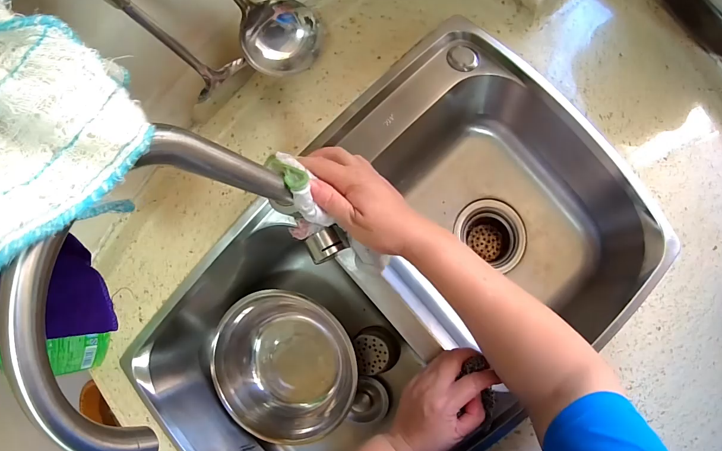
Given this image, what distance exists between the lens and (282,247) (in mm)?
537

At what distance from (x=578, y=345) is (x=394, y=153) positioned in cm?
35.4

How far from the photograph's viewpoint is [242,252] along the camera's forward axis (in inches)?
21.03

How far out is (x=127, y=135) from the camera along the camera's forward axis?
0.372ft

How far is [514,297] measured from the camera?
280mm

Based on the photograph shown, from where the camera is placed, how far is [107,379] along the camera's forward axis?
0.437 m

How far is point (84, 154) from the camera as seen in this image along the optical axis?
106 mm

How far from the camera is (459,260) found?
29.8cm

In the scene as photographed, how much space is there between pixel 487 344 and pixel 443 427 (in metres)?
0.091

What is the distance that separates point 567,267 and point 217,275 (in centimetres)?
52.8

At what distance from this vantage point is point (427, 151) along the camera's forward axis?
514 mm

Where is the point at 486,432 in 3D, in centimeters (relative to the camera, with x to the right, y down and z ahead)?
(14.2, 21.1, 32.7)

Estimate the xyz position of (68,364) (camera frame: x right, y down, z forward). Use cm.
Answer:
(-40.4, 18.0, 35.9)

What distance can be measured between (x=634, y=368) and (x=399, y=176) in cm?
40.2

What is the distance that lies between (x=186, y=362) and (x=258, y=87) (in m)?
0.439

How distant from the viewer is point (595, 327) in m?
0.402

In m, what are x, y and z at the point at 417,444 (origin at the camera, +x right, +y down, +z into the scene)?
(0.060, 0.205, 0.302)
